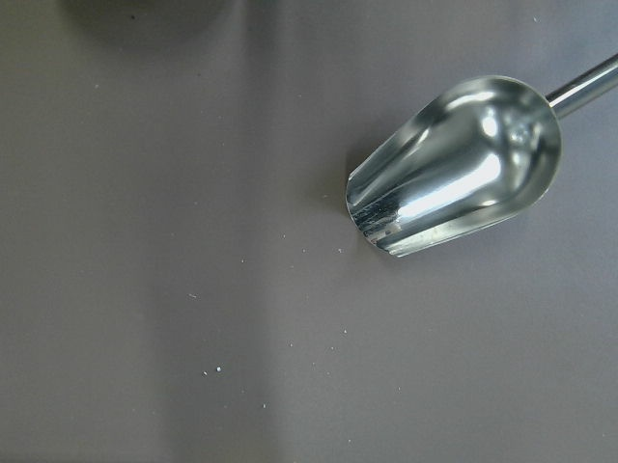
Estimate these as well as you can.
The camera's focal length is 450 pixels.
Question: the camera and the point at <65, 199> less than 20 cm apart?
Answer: Nope

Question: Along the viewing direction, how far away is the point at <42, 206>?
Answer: 34.1 cm

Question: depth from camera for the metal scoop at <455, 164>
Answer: 31.4 cm

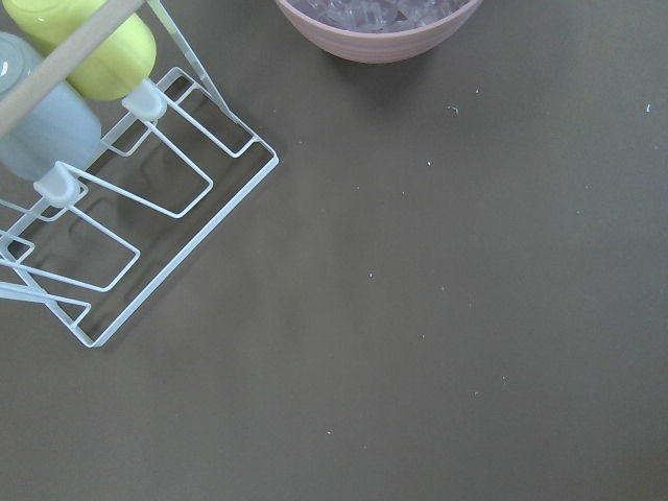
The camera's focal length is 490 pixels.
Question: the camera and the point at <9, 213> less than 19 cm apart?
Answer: Nope

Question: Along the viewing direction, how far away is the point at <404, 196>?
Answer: 41.6 cm

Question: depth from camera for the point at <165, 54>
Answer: 45.2 cm

